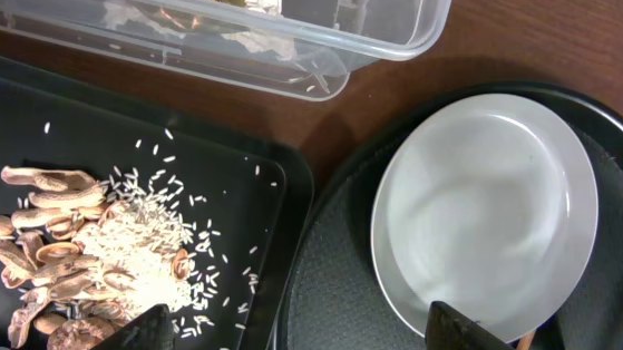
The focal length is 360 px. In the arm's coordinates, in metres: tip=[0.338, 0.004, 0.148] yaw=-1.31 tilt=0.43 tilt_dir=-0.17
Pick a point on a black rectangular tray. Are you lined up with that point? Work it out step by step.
Black rectangular tray: pixel (258, 194)
Going straight down, the gripper lands at: (257, 228)
Gap right in the picture ≈ 0.000 m
Gap up in the picture ≈ 0.023 m
Picture right, in the arm's axes = (cos(yaw), sin(yaw)) = (cos(-1.31), sin(-1.31)) = (0.258, -0.966)
Picture up, in the arm's axes = (-sin(yaw), cos(yaw)) = (0.966, 0.258)
Move = gap right · picture right + gap up · picture up = 0.000 · (0.258, -0.966) + 0.023 · (0.966, 0.258) = (0.022, 0.006) m
Goal = tip + move = (0.338, 0.004) + (0.022, 0.006) = (0.360, 0.010) m
Length of the move = √(0.022² + 0.006²) = 0.023 m
Lined up (within 0.02 m)? 0.023 ≥ 0.02, so no
